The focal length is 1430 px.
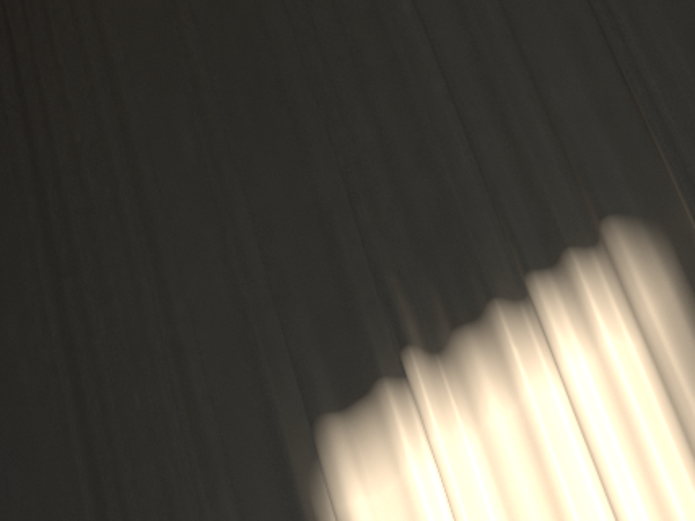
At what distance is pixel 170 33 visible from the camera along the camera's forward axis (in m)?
8.08

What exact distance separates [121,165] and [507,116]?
2677mm

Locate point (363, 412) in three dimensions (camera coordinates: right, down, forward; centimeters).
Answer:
(7, 67, 633)

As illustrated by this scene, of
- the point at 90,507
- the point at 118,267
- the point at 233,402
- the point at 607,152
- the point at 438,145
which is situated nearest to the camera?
the point at 607,152

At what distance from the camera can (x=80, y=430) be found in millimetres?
7590

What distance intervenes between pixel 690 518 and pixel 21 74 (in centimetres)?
543

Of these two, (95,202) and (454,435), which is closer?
(454,435)

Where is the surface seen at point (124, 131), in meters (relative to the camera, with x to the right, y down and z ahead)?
(-1.25, -0.71, 8.12)

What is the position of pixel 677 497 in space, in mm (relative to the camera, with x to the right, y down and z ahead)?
(1197, 857, 5178)

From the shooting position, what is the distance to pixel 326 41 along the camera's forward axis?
7.23 metres

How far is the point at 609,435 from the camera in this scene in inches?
215

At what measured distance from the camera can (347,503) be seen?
20.2 feet

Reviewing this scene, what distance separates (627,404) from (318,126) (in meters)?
2.37

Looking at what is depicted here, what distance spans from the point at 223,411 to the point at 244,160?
1.29 metres

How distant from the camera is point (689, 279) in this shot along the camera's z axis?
18.0 feet

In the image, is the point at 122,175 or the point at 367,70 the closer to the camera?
the point at 367,70

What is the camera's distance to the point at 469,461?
19.3ft

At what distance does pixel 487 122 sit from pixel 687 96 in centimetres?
95

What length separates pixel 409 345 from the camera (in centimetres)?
617

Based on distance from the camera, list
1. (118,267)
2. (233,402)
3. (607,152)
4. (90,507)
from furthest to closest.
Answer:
1. (118,267)
2. (90,507)
3. (233,402)
4. (607,152)

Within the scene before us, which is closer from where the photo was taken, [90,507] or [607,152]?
[607,152]

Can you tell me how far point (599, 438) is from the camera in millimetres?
5453

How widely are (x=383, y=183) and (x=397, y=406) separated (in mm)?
1099
